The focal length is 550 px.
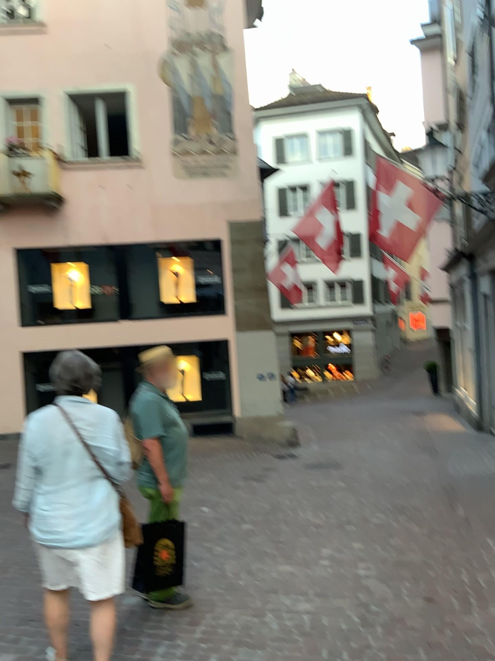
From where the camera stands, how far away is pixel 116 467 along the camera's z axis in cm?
269

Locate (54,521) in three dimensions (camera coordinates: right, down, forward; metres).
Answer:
(-0.90, 0.93, 2.58)

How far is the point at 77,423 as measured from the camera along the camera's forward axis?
103 inches

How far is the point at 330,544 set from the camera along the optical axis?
16.1ft

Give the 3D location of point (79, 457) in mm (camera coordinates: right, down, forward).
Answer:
(-784, 629, 2592)

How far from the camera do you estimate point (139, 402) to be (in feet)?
12.3

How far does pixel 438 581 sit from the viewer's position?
13.5ft

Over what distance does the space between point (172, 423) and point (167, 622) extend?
1.24m

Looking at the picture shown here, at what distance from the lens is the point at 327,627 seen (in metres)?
3.39

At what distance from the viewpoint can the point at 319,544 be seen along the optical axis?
492cm

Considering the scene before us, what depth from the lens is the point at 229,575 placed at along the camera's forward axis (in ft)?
14.1

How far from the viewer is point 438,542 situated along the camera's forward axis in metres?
4.89

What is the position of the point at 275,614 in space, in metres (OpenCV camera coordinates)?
(0.19, 1.89, 3.58)

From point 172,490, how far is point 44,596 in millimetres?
1078
